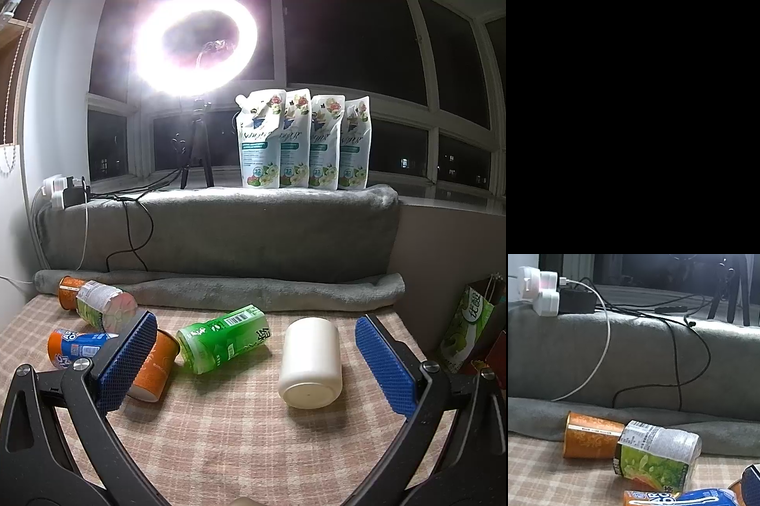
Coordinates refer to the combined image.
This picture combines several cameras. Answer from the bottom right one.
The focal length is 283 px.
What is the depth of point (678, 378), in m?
0.440
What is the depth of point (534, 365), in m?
0.466
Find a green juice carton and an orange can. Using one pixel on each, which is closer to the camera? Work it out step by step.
Green juice carton: pixel (657, 455), depth ≈ 32.4 cm
Orange can: pixel (587, 441), depth ≈ 37.5 cm
Compare the depths: 32.4 < 37.5
Answer: green juice carton
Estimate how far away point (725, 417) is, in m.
0.457
